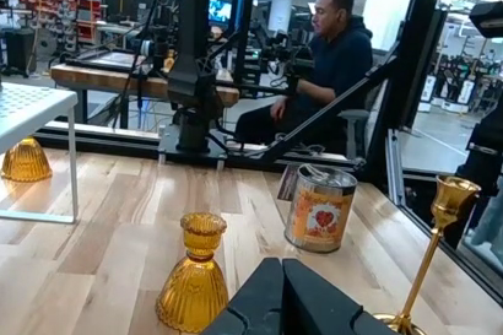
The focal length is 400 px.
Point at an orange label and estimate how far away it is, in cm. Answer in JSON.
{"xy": [320, 210], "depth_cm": 48.8}
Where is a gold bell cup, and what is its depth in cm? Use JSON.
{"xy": [26, 163], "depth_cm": 57.9}
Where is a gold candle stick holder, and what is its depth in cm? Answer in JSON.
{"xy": [456, 189], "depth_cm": 30.0}
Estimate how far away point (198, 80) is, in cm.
67.0
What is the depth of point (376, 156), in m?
0.789
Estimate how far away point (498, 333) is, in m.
0.412
